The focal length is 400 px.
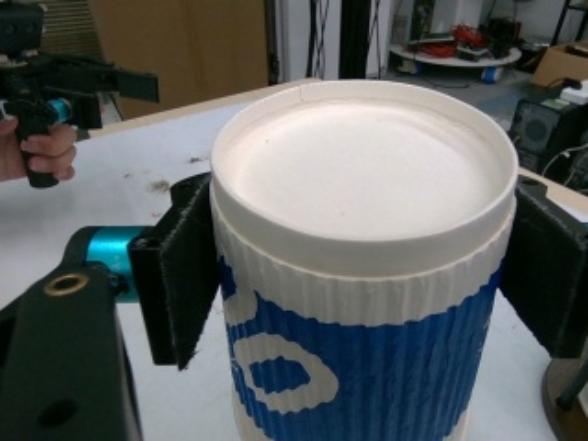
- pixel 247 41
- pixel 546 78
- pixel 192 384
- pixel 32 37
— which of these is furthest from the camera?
pixel 546 78

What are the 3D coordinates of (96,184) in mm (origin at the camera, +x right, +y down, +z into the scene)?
(-224, -41, 469)

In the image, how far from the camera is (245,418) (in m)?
0.107

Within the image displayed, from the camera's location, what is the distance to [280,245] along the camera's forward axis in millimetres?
67

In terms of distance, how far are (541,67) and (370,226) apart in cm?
288.5

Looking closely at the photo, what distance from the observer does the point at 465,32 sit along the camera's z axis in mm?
2644

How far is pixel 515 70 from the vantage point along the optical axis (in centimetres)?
287.0

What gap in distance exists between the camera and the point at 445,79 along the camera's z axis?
271.5cm

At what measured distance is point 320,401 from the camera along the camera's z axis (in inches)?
3.21

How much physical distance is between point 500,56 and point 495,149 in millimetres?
3185

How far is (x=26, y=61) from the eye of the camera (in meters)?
0.327

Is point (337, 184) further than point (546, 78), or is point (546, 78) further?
point (546, 78)

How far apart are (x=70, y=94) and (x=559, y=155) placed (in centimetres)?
165.6

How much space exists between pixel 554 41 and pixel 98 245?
11.453ft

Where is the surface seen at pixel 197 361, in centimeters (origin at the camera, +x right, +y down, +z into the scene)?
(-6.6, 9.6, 27.9)

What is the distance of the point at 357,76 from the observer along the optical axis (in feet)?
4.842

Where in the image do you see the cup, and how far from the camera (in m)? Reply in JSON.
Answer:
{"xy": [364, 276], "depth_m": 0.065}

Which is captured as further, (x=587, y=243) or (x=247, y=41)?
(x=247, y=41)
